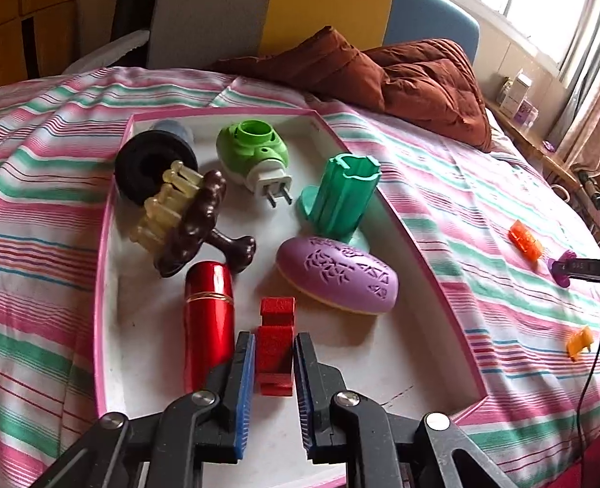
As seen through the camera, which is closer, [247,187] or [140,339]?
[140,339]

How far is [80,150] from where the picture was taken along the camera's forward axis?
22.9 cm

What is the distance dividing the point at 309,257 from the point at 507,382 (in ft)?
0.601

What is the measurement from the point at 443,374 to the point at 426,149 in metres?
0.346

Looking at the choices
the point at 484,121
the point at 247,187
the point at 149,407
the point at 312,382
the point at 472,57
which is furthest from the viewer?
the point at 472,57

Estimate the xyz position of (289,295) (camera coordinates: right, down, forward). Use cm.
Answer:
(-0.6, 3.1, 17.5)

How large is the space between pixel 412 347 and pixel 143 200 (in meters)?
0.207

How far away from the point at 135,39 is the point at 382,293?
98.0 cm

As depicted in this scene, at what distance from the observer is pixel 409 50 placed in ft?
1.899

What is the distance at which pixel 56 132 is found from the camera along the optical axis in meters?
0.242

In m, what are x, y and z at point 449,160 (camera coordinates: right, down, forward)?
(0.233, -0.131, 0.406)

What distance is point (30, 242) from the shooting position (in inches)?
6.00

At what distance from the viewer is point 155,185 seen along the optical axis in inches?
7.26

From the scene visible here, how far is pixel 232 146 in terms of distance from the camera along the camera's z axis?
0.685 feet

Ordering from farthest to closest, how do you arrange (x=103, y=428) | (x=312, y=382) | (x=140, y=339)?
(x=140, y=339) > (x=312, y=382) > (x=103, y=428)

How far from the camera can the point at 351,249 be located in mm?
177

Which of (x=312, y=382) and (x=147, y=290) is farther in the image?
(x=147, y=290)

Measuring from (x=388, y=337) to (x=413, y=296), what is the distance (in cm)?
3.5

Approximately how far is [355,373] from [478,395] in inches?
3.02

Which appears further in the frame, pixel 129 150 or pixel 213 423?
pixel 129 150

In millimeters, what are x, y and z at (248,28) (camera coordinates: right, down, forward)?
(-142, -684, 746)

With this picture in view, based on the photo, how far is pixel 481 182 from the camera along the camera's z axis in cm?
40.2

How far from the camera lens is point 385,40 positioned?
0.780 m
